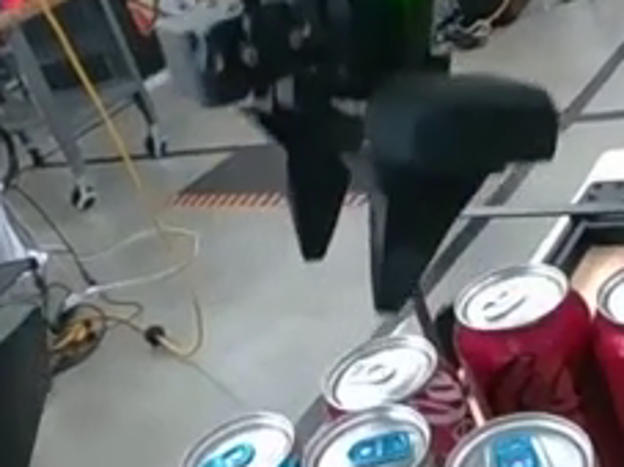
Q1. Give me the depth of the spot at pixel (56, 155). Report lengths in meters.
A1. Approx. 4.813 meters.

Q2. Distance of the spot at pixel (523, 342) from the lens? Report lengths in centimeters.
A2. Approx. 40.5 centimeters.

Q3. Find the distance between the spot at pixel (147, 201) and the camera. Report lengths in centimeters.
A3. Approx. 403.3 centimeters.

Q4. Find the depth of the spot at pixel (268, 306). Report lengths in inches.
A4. Approx. 110.2 inches.

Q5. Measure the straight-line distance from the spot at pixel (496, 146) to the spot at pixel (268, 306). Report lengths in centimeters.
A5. Approx. 252.0 centimeters.

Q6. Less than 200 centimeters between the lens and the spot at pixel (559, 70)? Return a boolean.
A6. False

